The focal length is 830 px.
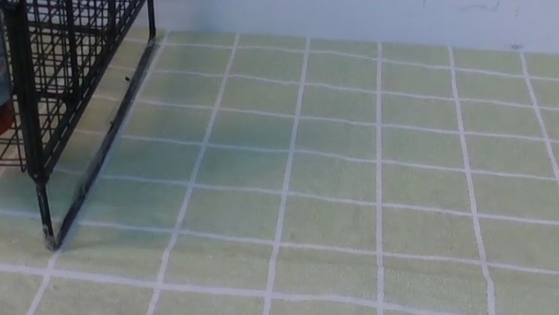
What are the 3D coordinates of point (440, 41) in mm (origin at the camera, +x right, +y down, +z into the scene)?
(116, -82, 605)

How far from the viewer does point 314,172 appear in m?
0.46

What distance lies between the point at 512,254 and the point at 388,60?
0.700ft

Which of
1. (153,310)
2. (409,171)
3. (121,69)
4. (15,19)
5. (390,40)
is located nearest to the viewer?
(15,19)

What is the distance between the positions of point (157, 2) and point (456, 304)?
32.9 centimetres

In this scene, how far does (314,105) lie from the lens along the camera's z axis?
523 millimetres

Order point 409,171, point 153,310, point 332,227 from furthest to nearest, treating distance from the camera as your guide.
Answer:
point 409,171 → point 332,227 → point 153,310

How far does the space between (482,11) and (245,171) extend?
9.30 inches

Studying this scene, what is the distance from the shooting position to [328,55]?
22.97 inches

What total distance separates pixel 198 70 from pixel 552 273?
0.871 feet

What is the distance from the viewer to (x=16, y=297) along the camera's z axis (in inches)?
14.17

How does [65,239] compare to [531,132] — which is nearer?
[65,239]

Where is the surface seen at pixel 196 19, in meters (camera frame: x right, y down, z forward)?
(-0.060, -0.098, 0.603)

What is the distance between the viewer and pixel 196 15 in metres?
0.60

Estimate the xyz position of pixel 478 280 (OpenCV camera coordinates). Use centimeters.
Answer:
(9.3, 5.8, 38.9)

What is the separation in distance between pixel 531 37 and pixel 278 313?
13.19 inches

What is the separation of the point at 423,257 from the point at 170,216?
0.414 feet

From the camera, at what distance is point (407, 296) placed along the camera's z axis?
37.6cm

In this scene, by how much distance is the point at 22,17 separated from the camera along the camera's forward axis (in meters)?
0.32

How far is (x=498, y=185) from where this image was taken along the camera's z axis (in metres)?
0.46

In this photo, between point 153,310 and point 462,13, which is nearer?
point 153,310

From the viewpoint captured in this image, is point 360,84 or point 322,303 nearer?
point 322,303

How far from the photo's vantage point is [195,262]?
387mm
